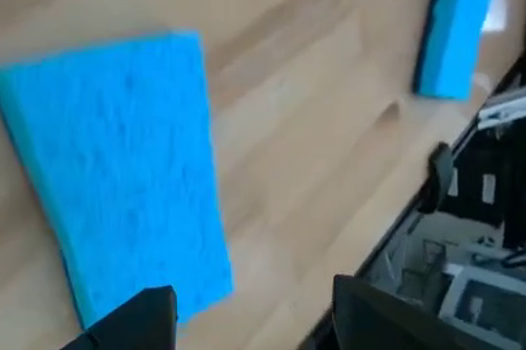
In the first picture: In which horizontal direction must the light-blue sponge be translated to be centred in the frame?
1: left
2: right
2
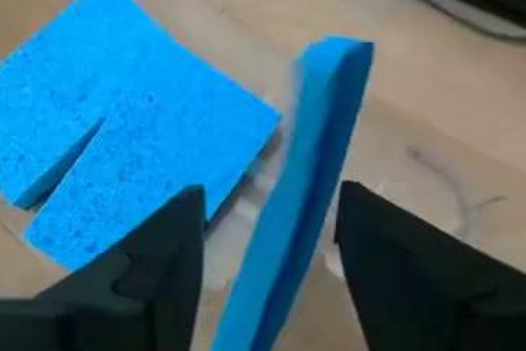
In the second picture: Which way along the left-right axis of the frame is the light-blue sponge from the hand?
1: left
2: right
1
